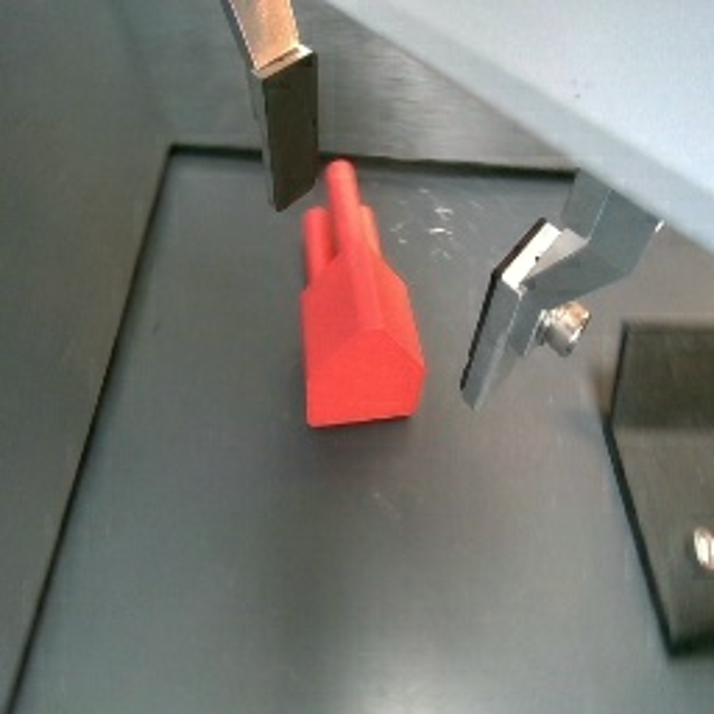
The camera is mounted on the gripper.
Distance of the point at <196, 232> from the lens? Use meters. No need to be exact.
The point at <196, 232> is at a depth of 0.26m.
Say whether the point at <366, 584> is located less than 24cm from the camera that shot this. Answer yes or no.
yes
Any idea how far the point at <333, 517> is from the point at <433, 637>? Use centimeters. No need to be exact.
The Euclidean distance from the point at <333, 517> to the point at <433, 637> measures 5cm.
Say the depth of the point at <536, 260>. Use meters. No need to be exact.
The point at <536, 260> has a depth from the camera of 0.10m.
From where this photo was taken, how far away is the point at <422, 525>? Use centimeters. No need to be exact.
Looking through the camera, the point at <422, 525> is about 19cm away.
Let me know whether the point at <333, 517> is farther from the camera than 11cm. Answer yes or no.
yes
